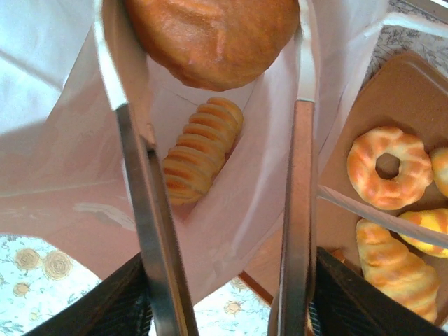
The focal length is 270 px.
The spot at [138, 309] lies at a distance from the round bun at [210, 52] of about 10.4 centimeters.
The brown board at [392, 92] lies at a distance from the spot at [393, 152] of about 8.6 centimeters.
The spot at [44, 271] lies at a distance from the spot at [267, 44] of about 39.0 centimeters.
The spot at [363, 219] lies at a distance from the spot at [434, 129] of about 16.2 centimeters.
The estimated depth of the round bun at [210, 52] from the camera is 12.2 centimeters.
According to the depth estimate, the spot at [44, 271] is 35.1 centimeters from the camera.
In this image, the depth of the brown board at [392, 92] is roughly 36.9 centimeters.
